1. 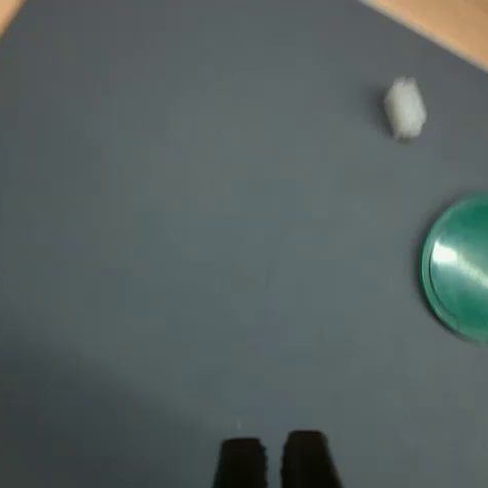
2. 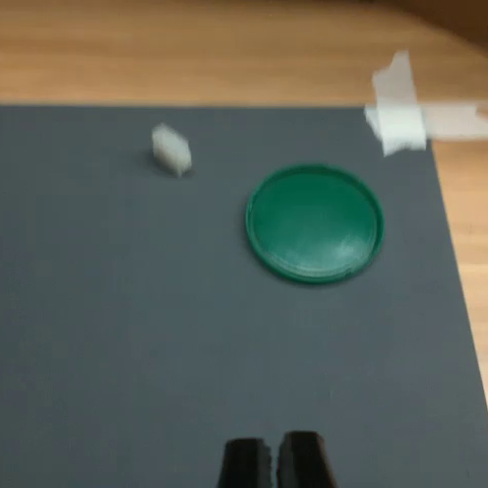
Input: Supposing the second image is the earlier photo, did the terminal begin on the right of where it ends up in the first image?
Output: no
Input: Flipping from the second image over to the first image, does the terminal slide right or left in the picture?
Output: right
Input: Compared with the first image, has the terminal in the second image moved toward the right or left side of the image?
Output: left
